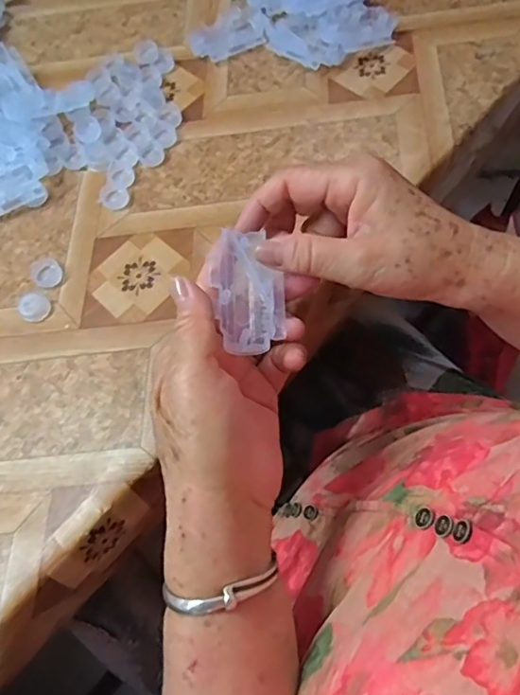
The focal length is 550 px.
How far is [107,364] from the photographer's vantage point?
361 millimetres

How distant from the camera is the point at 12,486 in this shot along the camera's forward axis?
330mm

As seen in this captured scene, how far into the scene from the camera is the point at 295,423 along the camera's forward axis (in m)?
0.513

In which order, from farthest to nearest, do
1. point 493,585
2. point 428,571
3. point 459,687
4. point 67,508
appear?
1. point 67,508
2. point 428,571
3. point 493,585
4. point 459,687

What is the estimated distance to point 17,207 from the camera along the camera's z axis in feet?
1.368

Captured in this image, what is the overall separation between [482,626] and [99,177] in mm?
383

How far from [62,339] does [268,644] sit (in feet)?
0.750

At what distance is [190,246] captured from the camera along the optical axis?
395 millimetres

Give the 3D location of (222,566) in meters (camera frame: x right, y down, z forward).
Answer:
(-0.017, 0.099, 0.250)

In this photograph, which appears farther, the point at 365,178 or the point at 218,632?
the point at 365,178

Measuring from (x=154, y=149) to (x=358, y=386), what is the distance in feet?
0.845

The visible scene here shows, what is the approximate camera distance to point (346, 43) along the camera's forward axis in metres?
0.455

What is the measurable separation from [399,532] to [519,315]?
13.4 cm

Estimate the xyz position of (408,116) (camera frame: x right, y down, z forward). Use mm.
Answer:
(118, -182, 436)

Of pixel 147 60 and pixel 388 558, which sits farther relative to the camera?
pixel 147 60

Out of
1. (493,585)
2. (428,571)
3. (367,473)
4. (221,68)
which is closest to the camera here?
(493,585)

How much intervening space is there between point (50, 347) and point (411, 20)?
415 mm

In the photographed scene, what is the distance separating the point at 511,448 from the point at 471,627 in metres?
0.107

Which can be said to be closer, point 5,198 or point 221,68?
point 5,198

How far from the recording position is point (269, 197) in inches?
12.05

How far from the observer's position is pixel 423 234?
27.7 cm

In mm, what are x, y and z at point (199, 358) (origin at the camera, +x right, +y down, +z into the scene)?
(-29, 5, 259)

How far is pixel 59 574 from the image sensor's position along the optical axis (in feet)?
1.030
